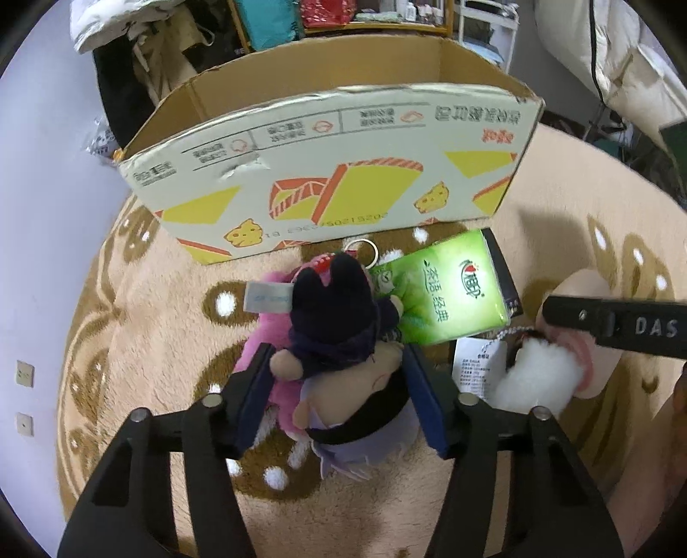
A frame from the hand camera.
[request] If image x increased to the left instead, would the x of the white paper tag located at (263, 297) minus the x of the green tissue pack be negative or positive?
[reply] positive
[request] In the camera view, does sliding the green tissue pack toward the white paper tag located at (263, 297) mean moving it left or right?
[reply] left
